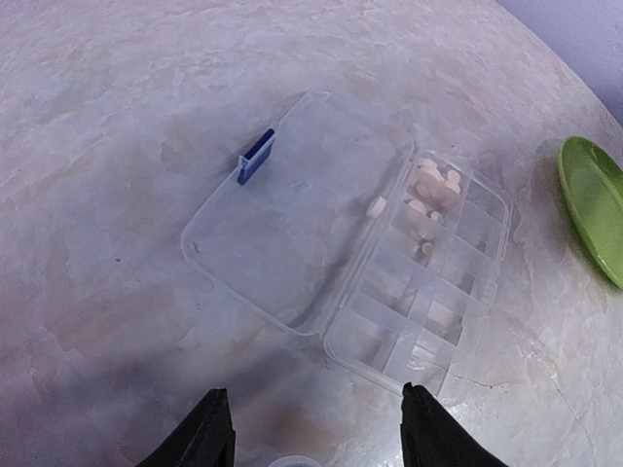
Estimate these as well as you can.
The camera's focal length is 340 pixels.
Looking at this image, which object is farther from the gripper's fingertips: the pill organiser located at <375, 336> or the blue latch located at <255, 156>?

the blue latch

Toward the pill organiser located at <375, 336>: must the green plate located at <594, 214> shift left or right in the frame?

left

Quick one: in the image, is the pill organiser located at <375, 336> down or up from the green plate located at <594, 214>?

down

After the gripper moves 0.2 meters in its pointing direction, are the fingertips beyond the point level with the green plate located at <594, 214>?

yes

